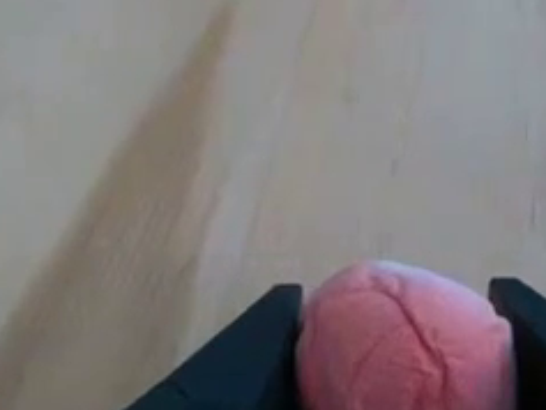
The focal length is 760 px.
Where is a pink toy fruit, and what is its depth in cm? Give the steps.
Location: (406, 399)
Edges: (302, 404), (514, 404)
Size in pixels = 514 - 302 = 212 px
Physical size ≈ 2.4 cm
Depth = focal length * physical size / size in pixels = 760 * 2.4 / 212 = 8.6 cm
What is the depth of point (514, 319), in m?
0.094
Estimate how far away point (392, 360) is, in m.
0.082
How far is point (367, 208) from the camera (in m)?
0.125
